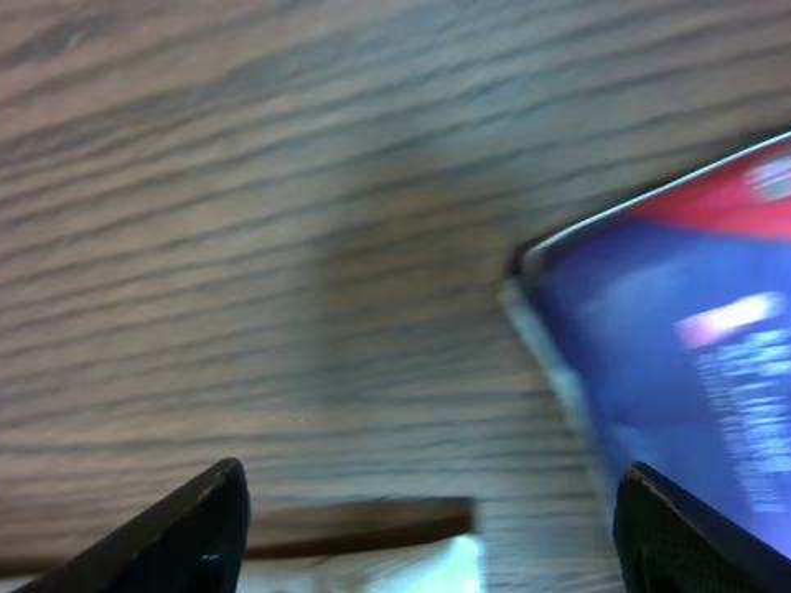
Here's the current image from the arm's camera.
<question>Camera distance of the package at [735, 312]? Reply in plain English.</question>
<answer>The package at [735, 312] has a depth from the camera of 104mm.</answer>
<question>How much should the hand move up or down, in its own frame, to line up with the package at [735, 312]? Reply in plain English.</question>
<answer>Seen from the wrist camera, the package at [735, 312] sits off the gripper axis vertically, at 25mm up.</answer>
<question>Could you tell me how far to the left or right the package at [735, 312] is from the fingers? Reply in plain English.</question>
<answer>The off-center distance of the package at [735, 312] from the gripper centerline is 60mm right.</answer>
